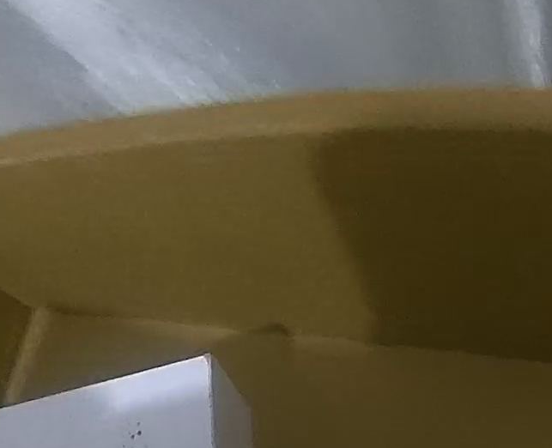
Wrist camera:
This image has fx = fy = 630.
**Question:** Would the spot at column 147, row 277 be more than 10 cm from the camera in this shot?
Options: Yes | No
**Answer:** Yes

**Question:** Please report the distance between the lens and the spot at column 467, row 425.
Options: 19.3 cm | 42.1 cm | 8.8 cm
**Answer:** 19.3 cm

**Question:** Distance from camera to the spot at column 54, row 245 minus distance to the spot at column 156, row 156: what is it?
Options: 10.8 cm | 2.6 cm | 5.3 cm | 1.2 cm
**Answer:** 5.3 cm

